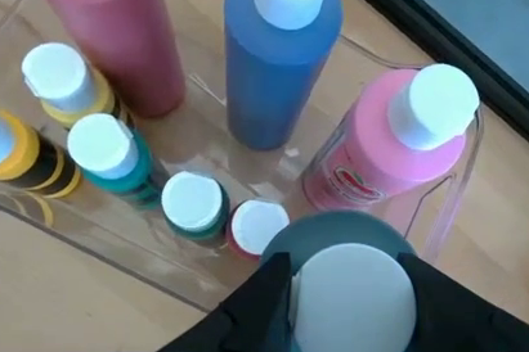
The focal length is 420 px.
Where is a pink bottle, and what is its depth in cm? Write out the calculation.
Pixel: (394, 145)
Endpoints: (350, 110), (438, 175)
Size in pixels = sqrt((438 - 350)^2 + (175 - 110)^2) = 109 px
Physical size ≈ 4.4 cm
Depth = focal length * physical size / size in pixels = 420 * 4.4 / 109 = 17.0 cm
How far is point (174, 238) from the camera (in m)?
0.285
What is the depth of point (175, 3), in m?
0.310
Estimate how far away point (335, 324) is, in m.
0.089
